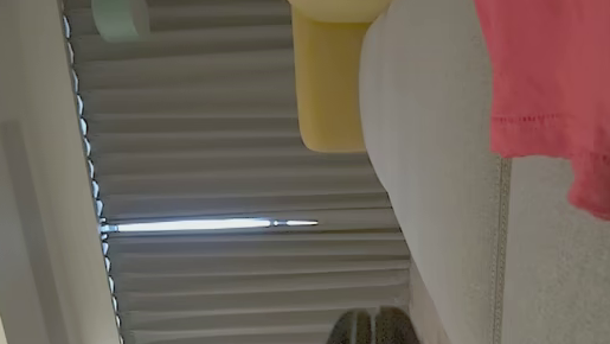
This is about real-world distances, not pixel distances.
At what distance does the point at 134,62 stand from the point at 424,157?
3.214 m

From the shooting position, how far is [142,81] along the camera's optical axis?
12.231 ft

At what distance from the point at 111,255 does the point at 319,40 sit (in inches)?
83.49

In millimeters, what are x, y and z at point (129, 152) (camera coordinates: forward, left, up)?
(3817, 1073, 105)

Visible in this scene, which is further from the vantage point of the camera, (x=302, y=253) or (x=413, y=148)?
(x=302, y=253)

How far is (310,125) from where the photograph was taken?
9.391 ft

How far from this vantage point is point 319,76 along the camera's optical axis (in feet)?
9.153

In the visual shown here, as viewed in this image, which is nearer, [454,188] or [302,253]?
[454,188]

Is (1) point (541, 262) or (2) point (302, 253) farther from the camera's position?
(2) point (302, 253)

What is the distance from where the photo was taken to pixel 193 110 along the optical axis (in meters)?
3.742

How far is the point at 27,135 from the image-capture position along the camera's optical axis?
12.183ft

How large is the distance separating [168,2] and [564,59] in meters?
3.644

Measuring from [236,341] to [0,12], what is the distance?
238.1cm

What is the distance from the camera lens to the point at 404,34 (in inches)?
41.76

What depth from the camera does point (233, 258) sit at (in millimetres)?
3917

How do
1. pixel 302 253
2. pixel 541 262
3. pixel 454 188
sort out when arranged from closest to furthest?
1. pixel 541 262
2. pixel 454 188
3. pixel 302 253

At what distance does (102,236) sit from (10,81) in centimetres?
103.1

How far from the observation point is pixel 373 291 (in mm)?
3886

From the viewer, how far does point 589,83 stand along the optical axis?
0.173m

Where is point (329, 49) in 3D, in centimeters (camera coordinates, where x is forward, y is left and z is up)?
(275.3, -11.9, 53.7)

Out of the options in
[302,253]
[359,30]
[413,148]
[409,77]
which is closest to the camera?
[413,148]

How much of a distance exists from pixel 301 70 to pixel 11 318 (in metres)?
2.129

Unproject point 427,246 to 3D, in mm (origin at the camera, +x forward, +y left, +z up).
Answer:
(810, -172, -103)
